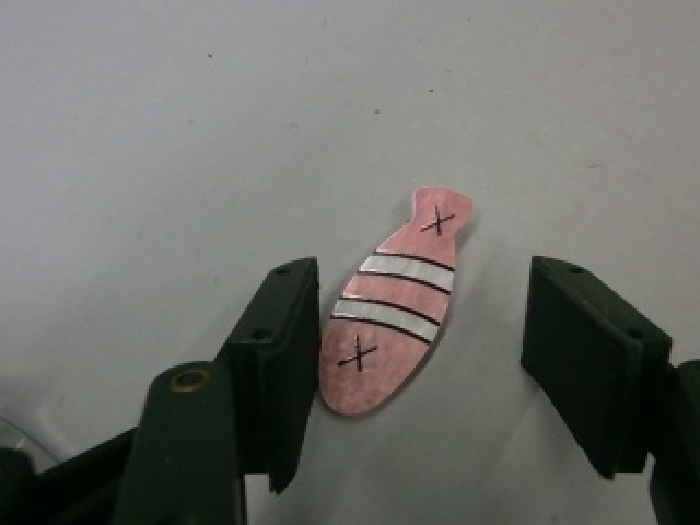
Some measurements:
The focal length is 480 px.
the spot at (637, 169) depth:
0.124 metres
true distance the spot at (637, 169) to the spot at (296, 44):
0.109 metres
the spot at (432, 143) distance from the spot at (508, 200):
0.027 metres
dist the spot at (359, 138) to the spot at (29, 160):
0.093 metres
foreground pick, the spot at (29, 160) vs the spot at (403, 495):
The spot at (403, 495)
depth of the spot at (508, 200):
0.123 metres
the spot at (296, 44) depth beyond the spot at (432, 143):
0.020 metres
